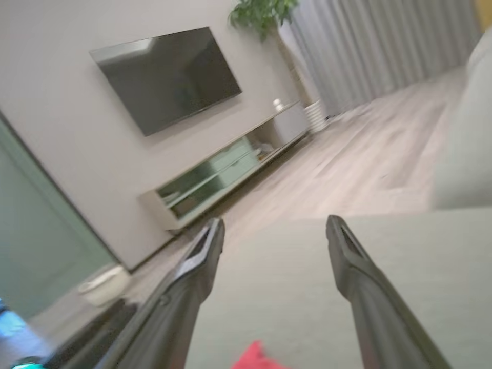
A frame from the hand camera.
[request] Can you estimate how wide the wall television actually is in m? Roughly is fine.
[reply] 0.7 m.
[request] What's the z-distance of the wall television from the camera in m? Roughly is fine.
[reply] 2.2 m.
